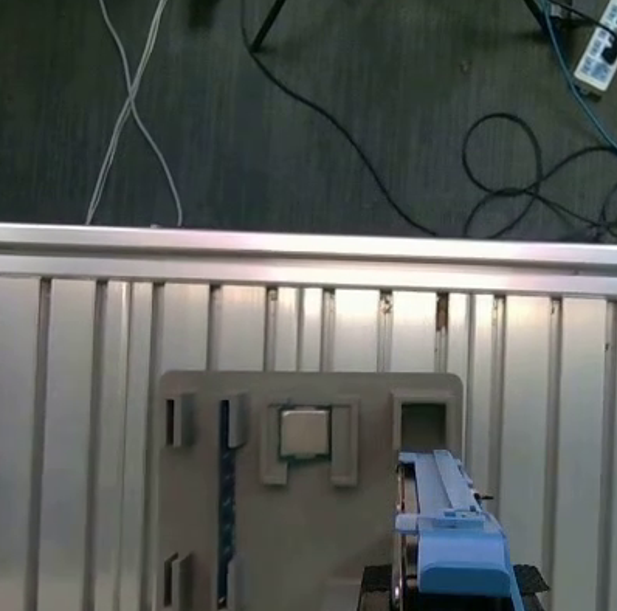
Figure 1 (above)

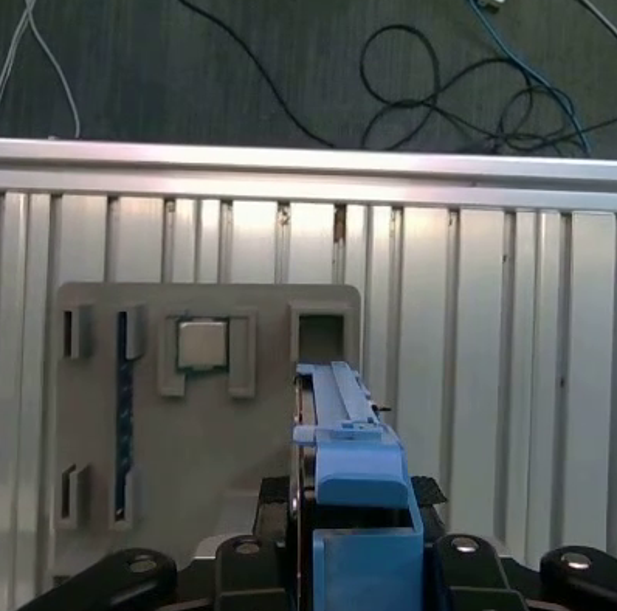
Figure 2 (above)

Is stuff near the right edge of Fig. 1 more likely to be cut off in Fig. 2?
no
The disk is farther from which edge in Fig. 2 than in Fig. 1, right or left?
right
